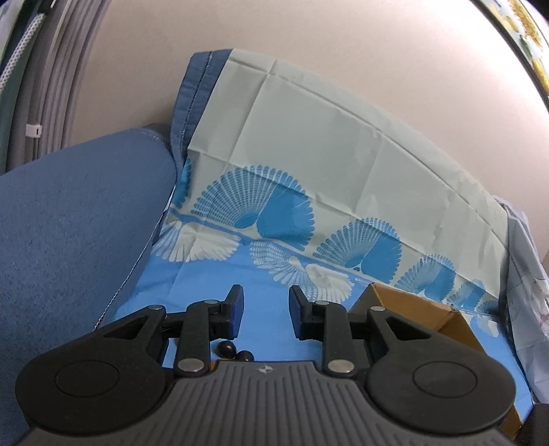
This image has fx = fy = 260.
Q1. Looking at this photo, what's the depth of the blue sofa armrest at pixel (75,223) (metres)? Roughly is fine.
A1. 0.19 m.

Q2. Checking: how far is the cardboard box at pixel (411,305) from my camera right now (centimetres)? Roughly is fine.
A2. 40 cm.

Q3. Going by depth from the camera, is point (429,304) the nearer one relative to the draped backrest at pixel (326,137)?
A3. Yes.

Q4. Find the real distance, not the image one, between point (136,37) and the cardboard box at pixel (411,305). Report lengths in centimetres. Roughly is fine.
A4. 97 cm.

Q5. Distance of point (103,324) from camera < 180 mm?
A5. No.

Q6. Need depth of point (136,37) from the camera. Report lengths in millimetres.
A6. 516 mm.

